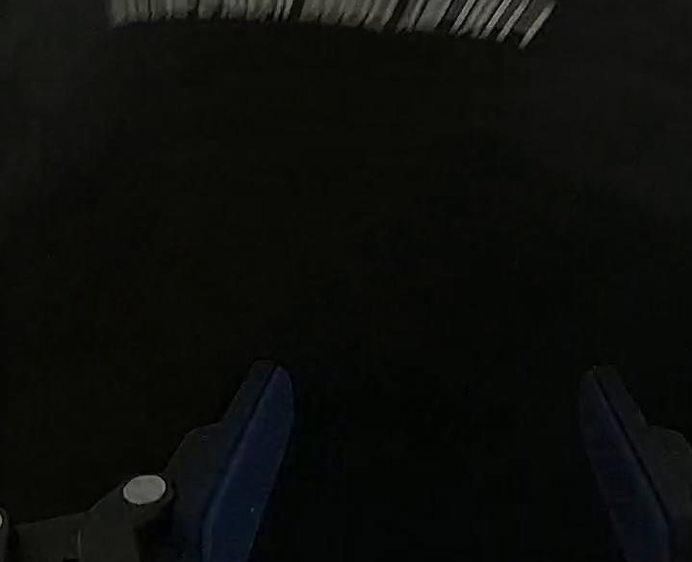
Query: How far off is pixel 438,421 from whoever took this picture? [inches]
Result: 6.2 in
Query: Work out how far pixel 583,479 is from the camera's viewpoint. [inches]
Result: 5.7 in
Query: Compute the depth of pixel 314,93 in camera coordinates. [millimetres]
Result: 189 mm
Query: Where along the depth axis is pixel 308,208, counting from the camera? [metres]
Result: 0.180 m
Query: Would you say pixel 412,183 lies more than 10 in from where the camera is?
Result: no
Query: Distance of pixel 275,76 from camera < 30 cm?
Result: yes
